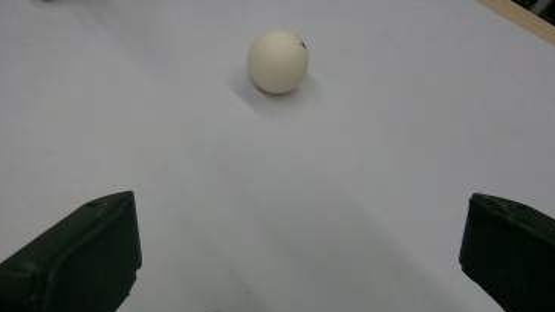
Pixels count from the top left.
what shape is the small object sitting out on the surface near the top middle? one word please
round
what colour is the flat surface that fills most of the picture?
white or pale grey
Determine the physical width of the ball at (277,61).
37 mm.
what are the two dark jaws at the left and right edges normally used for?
they're used for gripping and picking things up.
